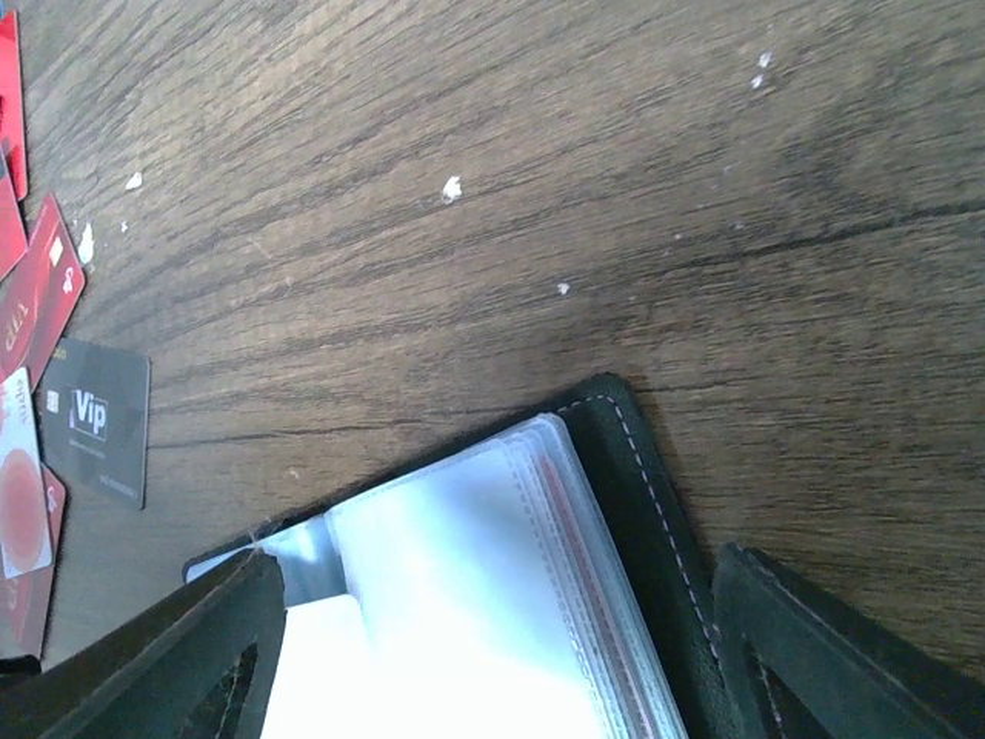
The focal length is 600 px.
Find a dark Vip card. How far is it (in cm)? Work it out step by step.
Position in the image: (94, 391)
Endpoints: (88, 485), (94, 345)
Span in pixels = √((94 - 88)² + (485 - 345)²) = 140 px
Physical span ≈ 5.4 cm
Depth = focal length · physical span / span in pixels = 600 · 5.4 / 140 = 23.1 cm
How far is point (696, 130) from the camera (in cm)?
10.0
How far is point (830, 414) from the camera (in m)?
0.089
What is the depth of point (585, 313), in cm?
11.2
